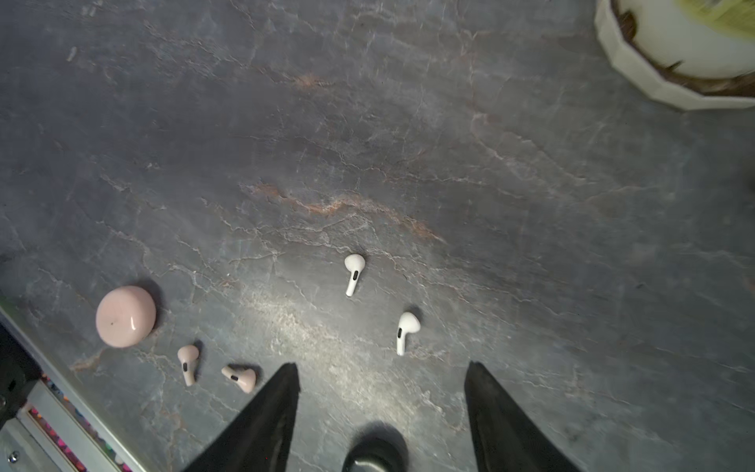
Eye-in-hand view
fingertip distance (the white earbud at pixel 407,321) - 11 cm.
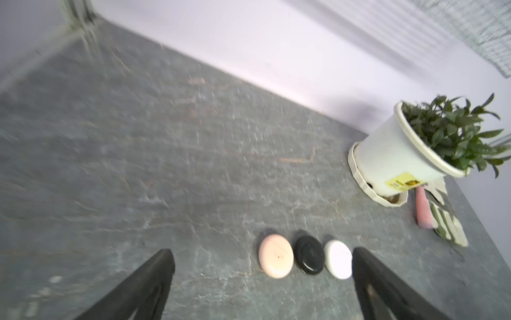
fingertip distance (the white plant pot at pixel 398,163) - 37 cm.
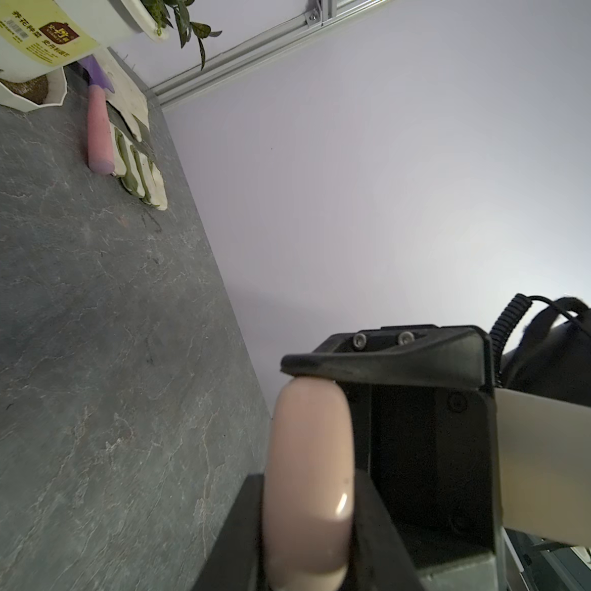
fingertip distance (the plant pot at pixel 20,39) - 35 cm.
